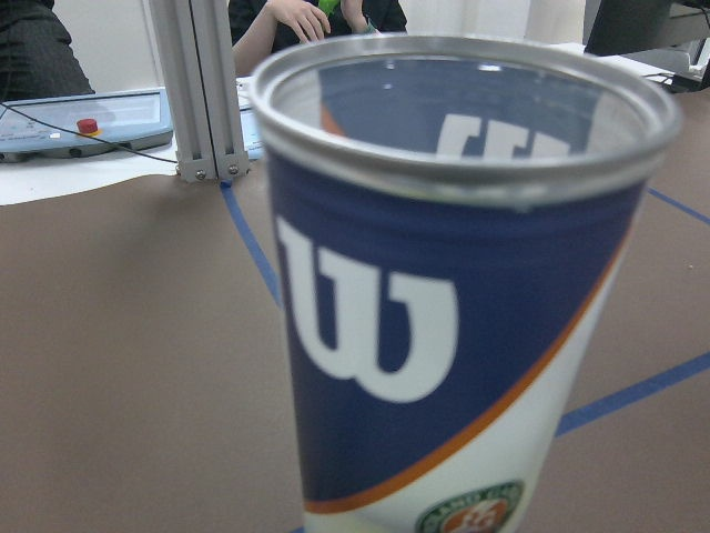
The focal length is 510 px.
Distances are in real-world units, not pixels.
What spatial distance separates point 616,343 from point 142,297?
1.079 feet

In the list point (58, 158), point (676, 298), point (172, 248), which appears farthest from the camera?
point (58, 158)

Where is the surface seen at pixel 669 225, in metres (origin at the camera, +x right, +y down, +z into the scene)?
(0.282, -0.038, 0.461)

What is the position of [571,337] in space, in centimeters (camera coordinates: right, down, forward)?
(6.0, 1.9, 14.3)

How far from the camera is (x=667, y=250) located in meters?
0.430

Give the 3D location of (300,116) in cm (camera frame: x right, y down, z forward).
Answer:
(-1.6, -4.4, 14.9)

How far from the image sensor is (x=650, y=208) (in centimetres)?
48.8

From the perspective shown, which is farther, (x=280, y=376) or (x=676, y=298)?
(x=676, y=298)

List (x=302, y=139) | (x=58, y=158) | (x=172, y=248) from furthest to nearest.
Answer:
(x=58, y=158) > (x=172, y=248) > (x=302, y=139)

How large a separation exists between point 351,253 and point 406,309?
0.059 ft

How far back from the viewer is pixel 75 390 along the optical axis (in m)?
0.303

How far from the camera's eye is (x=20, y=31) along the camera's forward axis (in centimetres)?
114.7

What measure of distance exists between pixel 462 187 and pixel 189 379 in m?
0.254

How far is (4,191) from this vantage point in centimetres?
71.3

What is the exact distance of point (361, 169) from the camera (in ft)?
0.335

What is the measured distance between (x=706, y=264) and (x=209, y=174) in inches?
17.65

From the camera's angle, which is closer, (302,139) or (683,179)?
(302,139)

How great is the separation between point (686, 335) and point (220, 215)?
1.235ft

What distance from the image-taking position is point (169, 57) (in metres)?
0.446

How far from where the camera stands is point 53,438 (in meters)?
0.277

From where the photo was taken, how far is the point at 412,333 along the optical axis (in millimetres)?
119

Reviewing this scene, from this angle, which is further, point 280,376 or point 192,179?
point 192,179

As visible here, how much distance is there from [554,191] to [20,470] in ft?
0.938
